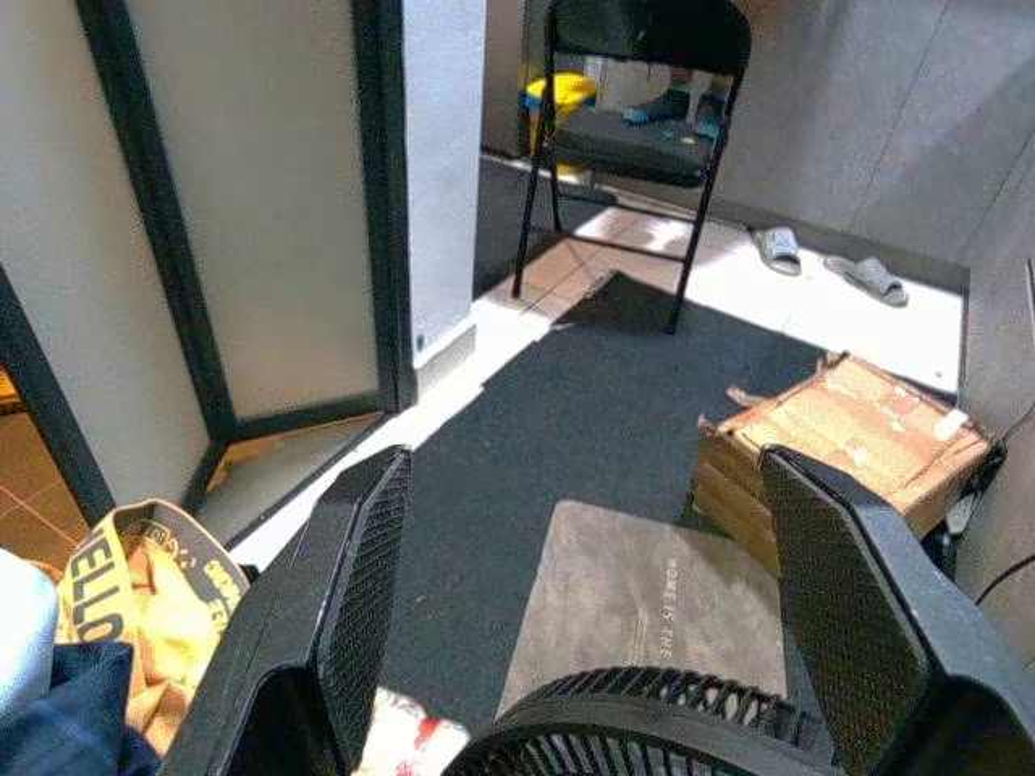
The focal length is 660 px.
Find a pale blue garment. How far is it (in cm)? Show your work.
Pixel: (26, 590)
Edges: (29, 565), (29, 702)
Size in pixels = 702 - 565 = 137 px
Physical size: about 4.4 cm
Depth = focal length * physical size / size in pixels = 660 * 4.4 / 137 = 21.2 cm
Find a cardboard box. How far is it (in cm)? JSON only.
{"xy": [853, 416], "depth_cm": 100.6}
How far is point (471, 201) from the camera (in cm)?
116.3
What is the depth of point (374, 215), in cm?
99.9
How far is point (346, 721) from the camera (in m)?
0.08
